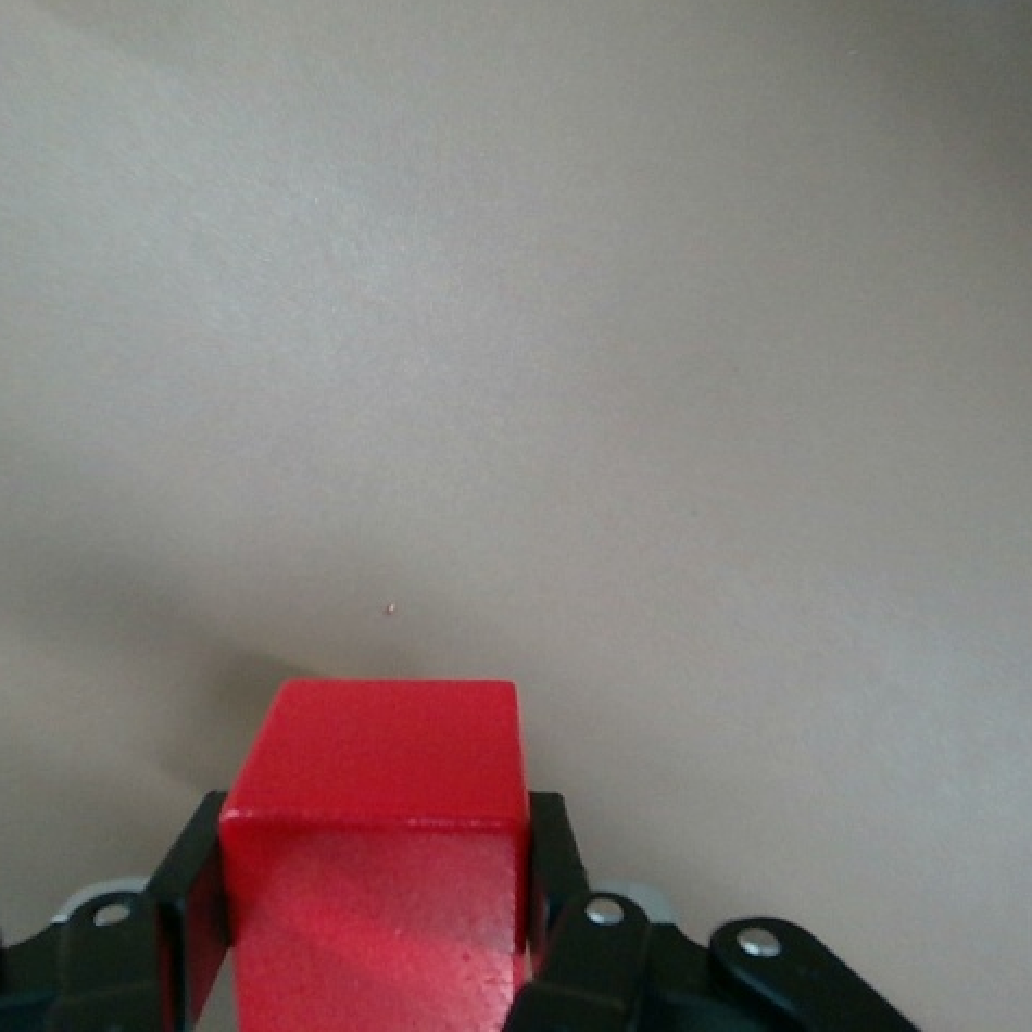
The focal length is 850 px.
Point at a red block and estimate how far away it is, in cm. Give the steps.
Pixel: (376, 809)
Endpoints: (224, 856), (526, 856)
Span in the image = 526 - 224 = 302 px
True span ~ 5.0 cm
Distance from the camera = focal length * true span / span in the image = 850 * 5.0 / 302 = 14.1 cm
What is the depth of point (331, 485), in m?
0.289
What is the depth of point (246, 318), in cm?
28.1
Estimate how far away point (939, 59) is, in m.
0.300
